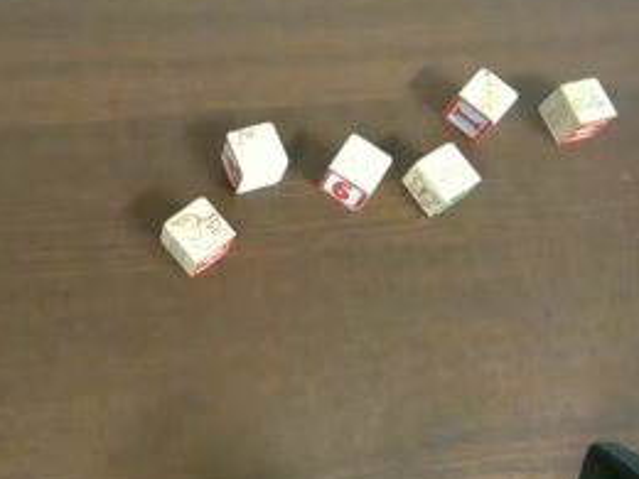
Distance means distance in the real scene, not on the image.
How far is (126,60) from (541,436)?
35.0cm

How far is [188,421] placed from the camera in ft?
1.46

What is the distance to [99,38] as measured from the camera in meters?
0.52

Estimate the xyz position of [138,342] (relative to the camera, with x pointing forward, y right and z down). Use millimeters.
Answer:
(455, -105, 60)

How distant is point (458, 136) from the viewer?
0.57 m

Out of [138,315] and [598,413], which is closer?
[138,315]

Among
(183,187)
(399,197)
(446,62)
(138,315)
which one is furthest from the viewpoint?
(446,62)

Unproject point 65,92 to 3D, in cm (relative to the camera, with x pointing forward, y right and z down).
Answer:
(50.3, -16.7, -9.7)

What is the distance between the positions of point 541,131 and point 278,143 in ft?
0.66

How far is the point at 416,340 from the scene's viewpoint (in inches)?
19.71

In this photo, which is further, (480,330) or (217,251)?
(480,330)

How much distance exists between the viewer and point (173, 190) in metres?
0.50

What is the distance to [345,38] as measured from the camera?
1.884 feet

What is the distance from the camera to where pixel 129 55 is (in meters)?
0.53

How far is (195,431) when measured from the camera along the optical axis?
0.45 m

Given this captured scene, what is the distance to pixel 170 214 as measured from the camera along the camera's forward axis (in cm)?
49.0

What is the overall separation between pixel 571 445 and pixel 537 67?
0.879ft

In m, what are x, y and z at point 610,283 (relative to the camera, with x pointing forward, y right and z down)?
(0.551, 0.184, 0.028)

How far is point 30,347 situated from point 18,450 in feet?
0.19

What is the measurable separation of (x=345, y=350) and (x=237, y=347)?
65mm

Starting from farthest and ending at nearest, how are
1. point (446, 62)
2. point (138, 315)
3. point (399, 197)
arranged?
point (446, 62)
point (399, 197)
point (138, 315)

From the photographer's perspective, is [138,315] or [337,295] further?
[337,295]

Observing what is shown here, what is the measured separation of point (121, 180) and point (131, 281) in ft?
0.22
